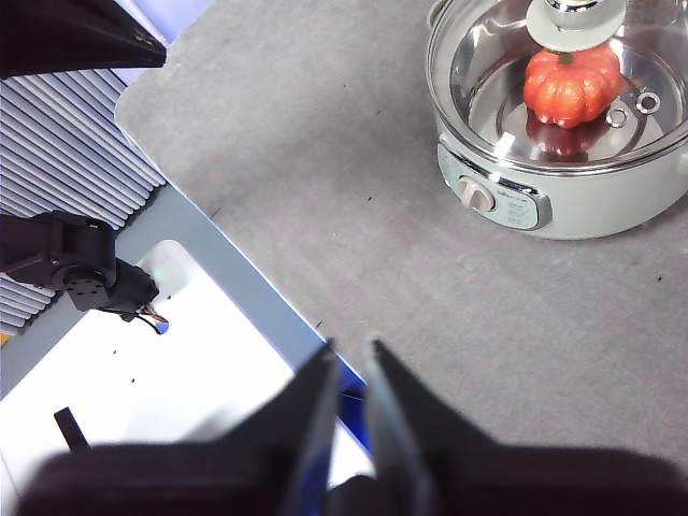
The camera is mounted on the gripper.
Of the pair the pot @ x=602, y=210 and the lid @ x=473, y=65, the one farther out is the lid.
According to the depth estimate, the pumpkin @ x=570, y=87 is 42.2 centimeters from the camera.
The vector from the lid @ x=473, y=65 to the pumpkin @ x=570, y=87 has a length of 10.5 centimeters.
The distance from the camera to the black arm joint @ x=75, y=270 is 46.4 centimeters.
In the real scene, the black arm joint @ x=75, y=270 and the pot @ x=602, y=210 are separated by 47.5 centimeters, point to point.
